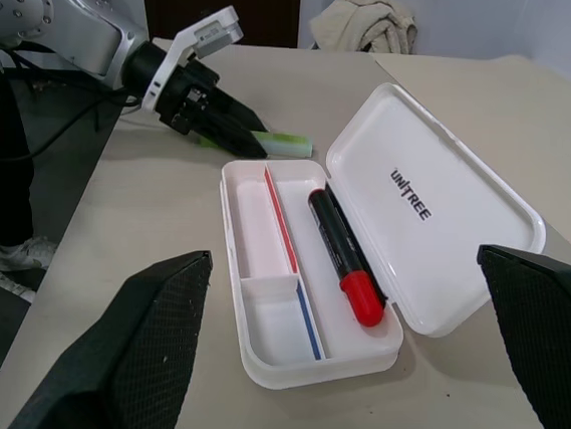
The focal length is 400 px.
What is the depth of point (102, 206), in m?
0.308
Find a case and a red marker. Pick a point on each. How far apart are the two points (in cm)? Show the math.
Case: pixel (419, 200), depth: about 24.7 cm
Red marker: pixel (355, 283), depth: about 23.5 cm
Gap across the image: about 6.5 cm
Depth gap = 24.7 - 23.5 = 1.2 cm
Total distance = sqrt(gap across the image^2 + depth gap^2) = sqrt(6.5^2 + 1.2^2) = 6.6 cm
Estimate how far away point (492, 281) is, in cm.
9.7
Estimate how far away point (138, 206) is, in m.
0.310
